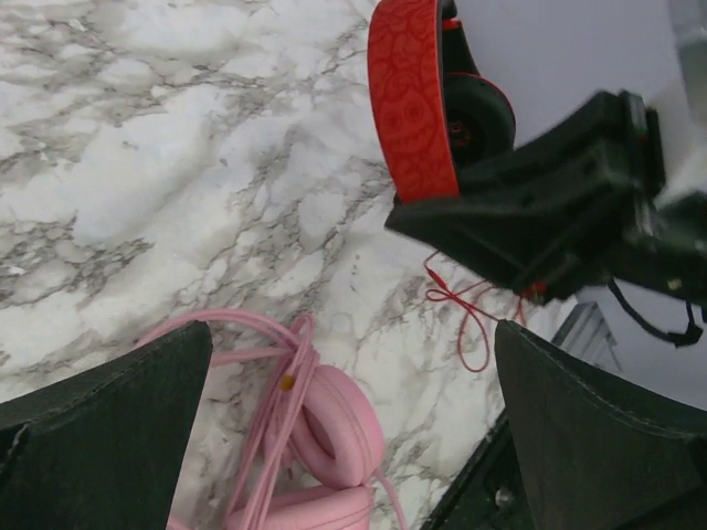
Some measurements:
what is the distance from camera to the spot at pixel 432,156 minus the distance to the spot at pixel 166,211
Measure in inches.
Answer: -6.2 in
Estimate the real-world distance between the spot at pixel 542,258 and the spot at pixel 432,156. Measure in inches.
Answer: 3.0 in
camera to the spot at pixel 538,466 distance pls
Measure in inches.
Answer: 4.3 in
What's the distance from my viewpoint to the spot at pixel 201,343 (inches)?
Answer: 5.7 in
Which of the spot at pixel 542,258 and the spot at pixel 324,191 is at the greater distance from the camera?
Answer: The spot at pixel 324,191
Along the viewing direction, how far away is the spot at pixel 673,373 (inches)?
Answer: 30.3 in
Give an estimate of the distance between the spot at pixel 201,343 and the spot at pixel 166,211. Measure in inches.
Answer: 11.4 in
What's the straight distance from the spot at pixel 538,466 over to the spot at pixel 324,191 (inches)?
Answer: 16.8 in
